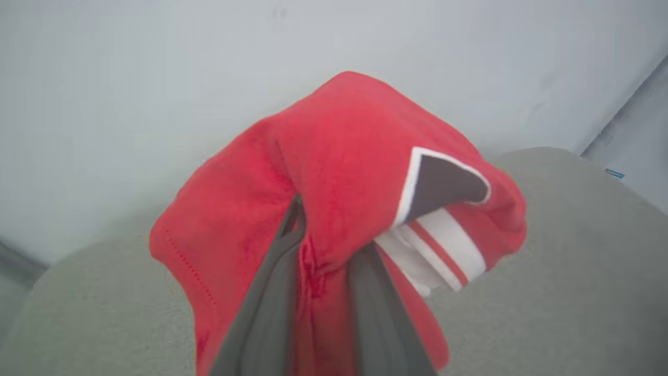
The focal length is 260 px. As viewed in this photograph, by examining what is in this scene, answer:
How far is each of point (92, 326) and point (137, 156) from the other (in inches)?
12.33

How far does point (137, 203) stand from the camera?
22.13 inches

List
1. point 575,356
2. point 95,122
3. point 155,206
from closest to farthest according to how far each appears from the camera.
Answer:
point 575,356
point 95,122
point 155,206

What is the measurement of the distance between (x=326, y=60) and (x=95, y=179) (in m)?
0.51

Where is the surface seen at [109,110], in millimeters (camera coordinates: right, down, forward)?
(-375, -119, 418)

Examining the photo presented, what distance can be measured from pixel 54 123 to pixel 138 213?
0.812 feet

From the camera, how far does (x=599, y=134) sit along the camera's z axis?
2.652ft

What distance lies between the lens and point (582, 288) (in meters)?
0.34

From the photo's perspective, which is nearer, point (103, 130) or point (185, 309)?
point (185, 309)

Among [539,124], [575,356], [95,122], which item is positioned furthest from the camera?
[539,124]

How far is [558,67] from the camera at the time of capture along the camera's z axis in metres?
0.58

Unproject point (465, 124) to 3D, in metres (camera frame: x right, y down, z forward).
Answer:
(0.332, -0.139, 0.629)

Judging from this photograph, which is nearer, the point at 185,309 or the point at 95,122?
the point at 185,309

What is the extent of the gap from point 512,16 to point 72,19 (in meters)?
0.72

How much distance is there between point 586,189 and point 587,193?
1.8cm

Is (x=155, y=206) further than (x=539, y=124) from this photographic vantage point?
No

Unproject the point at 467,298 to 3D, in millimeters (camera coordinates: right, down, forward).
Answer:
(176, 153, 325)

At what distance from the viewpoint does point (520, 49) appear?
20.65 inches

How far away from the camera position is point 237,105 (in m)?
0.47

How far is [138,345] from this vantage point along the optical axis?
26.9 centimetres

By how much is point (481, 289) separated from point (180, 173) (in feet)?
1.90

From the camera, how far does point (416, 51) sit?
47.5 centimetres

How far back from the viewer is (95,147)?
1.485 ft
